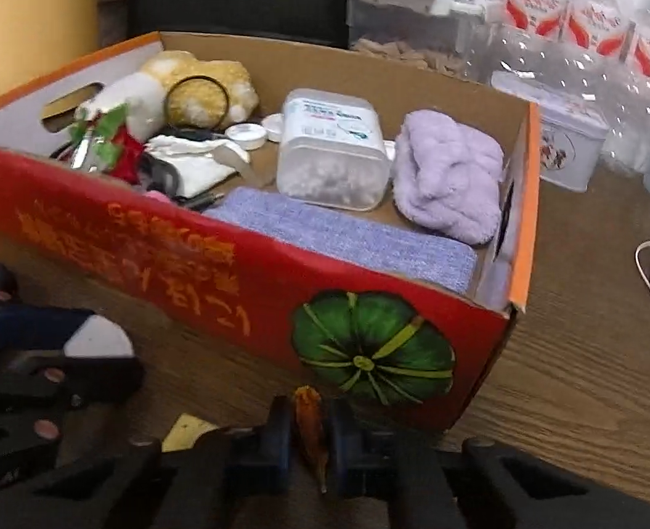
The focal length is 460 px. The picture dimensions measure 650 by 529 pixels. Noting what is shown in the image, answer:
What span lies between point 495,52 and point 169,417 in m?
0.393

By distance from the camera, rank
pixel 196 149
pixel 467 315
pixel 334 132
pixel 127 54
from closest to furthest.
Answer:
1. pixel 467 315
2. pixel 334 132
3. pixel 196 149
4. pixel 127 54

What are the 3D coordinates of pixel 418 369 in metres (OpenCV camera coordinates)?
(0.030, 0.033, 0.143)

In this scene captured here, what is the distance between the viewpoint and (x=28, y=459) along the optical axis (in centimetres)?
8.6

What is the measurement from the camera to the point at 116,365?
0.153 metres

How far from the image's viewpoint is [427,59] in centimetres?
33.6

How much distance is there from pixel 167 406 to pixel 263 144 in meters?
0.217

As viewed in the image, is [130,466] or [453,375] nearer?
[130,466]

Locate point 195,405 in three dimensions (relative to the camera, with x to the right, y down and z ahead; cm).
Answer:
(-5.1, 5.5, 16.7)

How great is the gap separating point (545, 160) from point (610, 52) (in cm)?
13.6

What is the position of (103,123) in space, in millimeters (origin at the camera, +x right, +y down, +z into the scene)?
(-127, -84, 235)

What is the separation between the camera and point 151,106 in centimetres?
30.2

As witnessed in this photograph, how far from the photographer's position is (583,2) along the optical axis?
12.45 inches

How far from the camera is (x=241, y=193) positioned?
0.265 m

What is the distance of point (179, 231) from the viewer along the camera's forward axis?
0.149 meters

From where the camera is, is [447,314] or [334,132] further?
[334,132]

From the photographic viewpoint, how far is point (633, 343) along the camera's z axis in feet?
0.694

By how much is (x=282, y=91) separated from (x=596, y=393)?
30.2cm

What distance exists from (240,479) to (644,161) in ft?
1.562

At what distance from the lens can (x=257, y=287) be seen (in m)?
0.151

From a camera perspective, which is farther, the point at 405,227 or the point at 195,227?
the point at 405,227

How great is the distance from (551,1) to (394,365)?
0.373 meters

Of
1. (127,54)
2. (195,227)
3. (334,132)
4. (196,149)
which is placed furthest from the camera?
(127,54)
